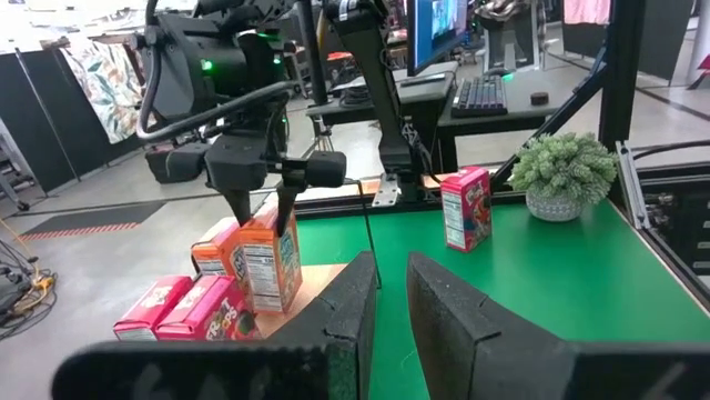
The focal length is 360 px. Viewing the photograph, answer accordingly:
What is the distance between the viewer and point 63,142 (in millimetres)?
4780

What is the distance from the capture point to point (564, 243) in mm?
563

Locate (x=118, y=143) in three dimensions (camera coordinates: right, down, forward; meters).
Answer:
(-3.675, -0.911, 5.452)

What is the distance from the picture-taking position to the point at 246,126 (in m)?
0.348

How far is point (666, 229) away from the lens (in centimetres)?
66.6

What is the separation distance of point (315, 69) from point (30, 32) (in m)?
5.405

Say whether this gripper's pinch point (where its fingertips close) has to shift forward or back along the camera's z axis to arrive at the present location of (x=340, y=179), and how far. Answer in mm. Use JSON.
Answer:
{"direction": "forward", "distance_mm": 267}

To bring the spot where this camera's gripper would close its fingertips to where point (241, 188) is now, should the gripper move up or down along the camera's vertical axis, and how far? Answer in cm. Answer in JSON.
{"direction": "up", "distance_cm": 3.3}

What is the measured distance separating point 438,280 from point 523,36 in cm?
395.2

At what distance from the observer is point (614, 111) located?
0.591 metres

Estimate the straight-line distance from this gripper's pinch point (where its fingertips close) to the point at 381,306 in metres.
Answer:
0.433

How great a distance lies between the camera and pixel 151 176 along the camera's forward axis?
4.693 metres

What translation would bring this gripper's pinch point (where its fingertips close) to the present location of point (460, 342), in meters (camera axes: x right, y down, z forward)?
(0.008, 0.006, -0.046)

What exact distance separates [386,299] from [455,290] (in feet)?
1.543

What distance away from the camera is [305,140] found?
445.5cm

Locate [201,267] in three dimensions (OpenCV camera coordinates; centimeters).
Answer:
(-19.4, 7.9, 44.2)

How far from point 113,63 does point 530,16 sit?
5.652 metres

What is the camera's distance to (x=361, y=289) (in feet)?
0.257

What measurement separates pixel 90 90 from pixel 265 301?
6.158m

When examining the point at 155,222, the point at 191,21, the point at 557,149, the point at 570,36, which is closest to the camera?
the point at 191,21

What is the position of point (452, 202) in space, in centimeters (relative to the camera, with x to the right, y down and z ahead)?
(14.7, -0.1, 56.5)

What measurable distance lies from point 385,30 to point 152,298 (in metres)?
0.480

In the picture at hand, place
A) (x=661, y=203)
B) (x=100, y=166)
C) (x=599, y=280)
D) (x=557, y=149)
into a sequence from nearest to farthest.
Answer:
1. (x=599, y=280)
2. (x=557, y=149)
3. (x=661, y=203)
4. (x=100, y=166)

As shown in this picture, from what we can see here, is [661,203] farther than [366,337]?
Yes

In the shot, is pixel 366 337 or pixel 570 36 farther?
pixel 570 36

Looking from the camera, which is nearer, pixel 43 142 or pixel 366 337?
pixel 366 337

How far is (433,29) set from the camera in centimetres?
101.7
